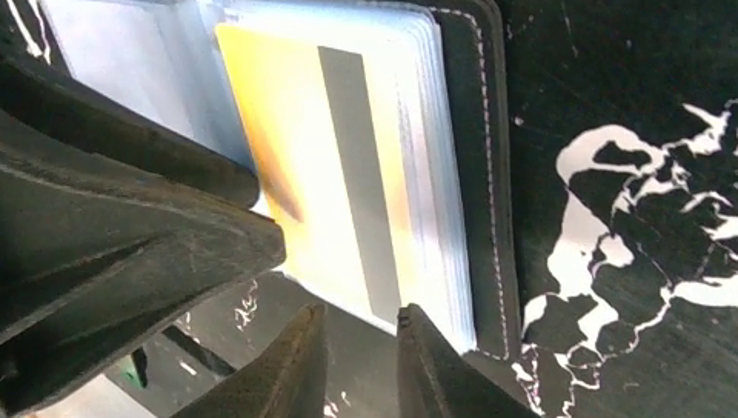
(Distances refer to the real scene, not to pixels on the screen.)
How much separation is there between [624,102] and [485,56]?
28mm

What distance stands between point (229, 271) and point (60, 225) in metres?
0.046

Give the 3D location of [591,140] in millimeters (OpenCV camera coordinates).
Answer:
(44, -14, 133)

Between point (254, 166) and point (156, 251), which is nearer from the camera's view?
point (156, 251)

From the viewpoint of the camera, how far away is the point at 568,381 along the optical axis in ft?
0.593

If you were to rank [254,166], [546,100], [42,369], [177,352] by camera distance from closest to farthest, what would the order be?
[546,100] < [42,369] < [254,166] < [177,352]

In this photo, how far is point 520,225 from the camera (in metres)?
0.157

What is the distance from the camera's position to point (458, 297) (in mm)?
170

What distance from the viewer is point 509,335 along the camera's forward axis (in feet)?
0.593

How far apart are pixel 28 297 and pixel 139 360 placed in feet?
0.921

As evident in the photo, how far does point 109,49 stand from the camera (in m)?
0.198

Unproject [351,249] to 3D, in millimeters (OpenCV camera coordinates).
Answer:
(-5, 11, 182)

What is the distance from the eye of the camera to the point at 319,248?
0.192 metres

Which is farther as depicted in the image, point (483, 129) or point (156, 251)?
point (156, 251)

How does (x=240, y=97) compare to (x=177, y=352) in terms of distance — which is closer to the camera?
(x=240, y=97)

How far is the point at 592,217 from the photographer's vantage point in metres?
0.144

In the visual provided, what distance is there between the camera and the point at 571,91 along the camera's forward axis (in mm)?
129

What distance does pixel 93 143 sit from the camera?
0.166 metres

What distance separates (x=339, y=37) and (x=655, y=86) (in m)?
0.063

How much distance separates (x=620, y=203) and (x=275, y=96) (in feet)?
0.274

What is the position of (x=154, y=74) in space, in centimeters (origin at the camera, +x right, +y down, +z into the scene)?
(-6.2, -3.8, 19.2)

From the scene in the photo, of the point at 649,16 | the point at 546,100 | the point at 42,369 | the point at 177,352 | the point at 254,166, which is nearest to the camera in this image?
the point at 649,16

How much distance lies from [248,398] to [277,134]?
3.70 inches
